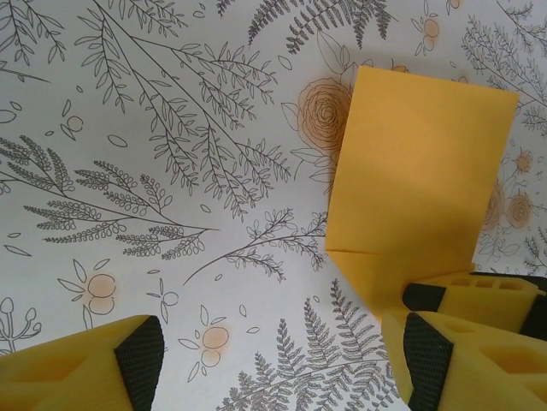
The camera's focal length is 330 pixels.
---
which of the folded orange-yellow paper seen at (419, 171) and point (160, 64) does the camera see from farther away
The folded orange-yellow paper seen at (419, 171).
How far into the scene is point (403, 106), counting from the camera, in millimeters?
167 mm.
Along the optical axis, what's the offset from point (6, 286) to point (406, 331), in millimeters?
-36 mm.
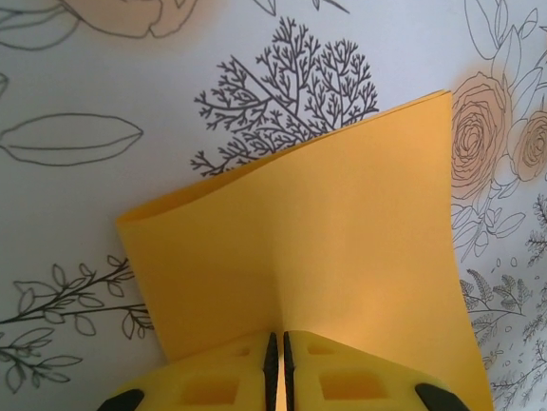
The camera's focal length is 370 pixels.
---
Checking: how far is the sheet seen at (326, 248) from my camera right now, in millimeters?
93 mm.
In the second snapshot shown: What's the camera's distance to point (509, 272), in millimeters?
154 mm.
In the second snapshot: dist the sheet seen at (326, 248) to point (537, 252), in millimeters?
126 mm.
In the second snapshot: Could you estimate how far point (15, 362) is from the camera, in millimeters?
63 mm.
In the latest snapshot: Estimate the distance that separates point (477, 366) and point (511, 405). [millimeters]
69 mm.
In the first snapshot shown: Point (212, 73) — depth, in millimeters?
155 mm.
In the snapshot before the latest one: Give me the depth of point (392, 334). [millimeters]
166 mm.
